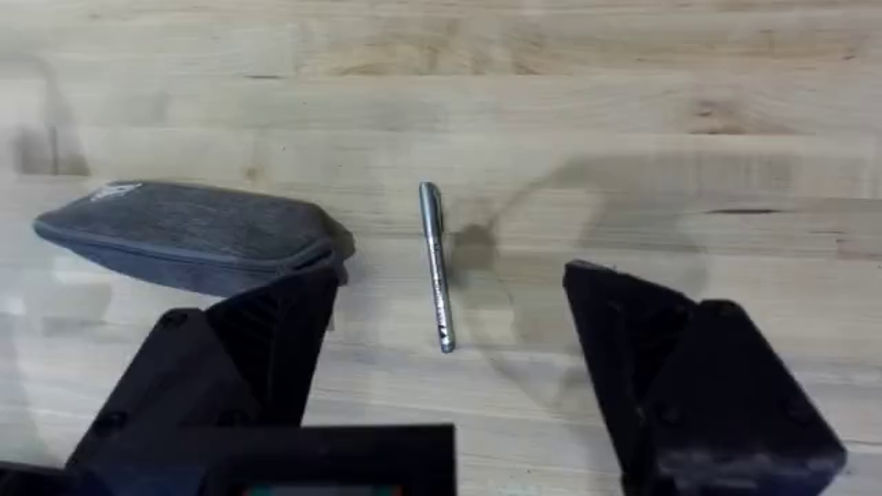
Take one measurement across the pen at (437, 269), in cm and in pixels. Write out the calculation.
Real span ~ 14.1 cm
Opposite edges: (428, 181), (447, 351)
Apparent span = sqrt((447 - 428)**2 + (351 - 181)**2) = 171 px
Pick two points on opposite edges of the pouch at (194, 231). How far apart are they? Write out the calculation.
Real span ~ 8.5 cm
Opposite edges: (186, 288), (201, 186)
Apparent span = sqrt((201 - 186)**2 + (288 - 186)**2) = 103 px
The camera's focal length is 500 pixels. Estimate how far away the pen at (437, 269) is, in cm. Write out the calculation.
Distance = focal length * real span / apparent span = 500 * 14.1 / 171 = 41.2 cm
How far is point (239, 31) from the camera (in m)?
0.439
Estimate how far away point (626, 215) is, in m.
0.396
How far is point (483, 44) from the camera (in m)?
0.406
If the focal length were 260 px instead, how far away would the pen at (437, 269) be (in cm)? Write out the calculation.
Distance = focal length * real span / apparent span = 260 * 14.1 / 171 = 21.4 cm
